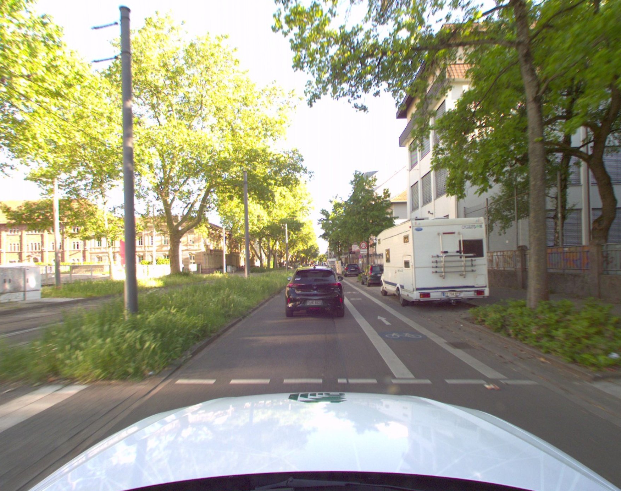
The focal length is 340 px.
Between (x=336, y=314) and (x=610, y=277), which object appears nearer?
(x=336, y=314)

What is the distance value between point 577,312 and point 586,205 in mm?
18838

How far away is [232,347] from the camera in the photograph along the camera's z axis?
21.0ft

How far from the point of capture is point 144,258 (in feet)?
234

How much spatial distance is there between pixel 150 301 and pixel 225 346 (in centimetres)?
240

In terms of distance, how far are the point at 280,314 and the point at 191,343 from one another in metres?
4.73

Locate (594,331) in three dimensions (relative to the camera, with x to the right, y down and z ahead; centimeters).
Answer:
(461, 137, 551)

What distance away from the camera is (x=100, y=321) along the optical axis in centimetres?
630

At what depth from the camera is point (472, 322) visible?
26.8ft

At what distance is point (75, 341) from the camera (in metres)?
5.16

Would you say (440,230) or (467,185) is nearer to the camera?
(440,230)

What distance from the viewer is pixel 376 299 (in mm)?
15165

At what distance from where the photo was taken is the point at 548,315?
6.37 meters

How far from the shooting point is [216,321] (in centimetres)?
809

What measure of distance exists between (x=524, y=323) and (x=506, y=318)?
2.41ft

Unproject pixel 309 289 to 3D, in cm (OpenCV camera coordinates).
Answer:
(-2, 114, 899)

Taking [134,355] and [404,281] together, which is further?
[404,281]

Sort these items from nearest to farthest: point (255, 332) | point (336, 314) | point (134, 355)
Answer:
point (134, 355)
point (255, 332)
point (336, 314)

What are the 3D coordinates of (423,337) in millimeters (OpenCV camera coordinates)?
(2416, 1958, 7278)

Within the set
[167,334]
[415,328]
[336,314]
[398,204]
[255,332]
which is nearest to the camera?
[167,334]

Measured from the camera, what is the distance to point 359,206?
28792 mm

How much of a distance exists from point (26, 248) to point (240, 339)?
286 ft

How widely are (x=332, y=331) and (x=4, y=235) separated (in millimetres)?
91279
